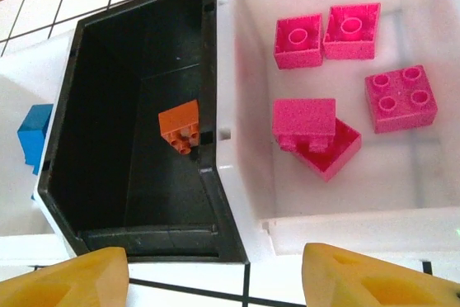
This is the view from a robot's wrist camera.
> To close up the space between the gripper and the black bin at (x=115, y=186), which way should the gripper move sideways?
Left
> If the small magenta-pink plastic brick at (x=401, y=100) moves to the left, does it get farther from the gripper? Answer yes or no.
No
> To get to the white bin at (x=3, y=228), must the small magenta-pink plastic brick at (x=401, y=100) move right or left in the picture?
Left
